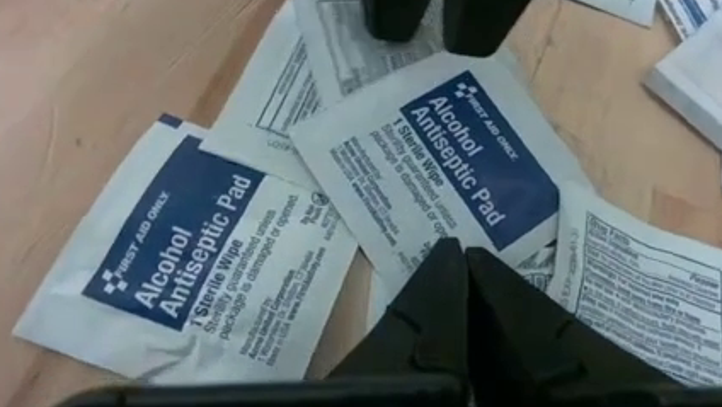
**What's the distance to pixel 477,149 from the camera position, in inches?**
That's 4.9 in.

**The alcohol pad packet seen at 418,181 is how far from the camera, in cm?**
12.1 cm or so.

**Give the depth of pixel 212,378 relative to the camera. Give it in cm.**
About 10.5 cm.

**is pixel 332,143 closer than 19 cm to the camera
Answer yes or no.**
yes

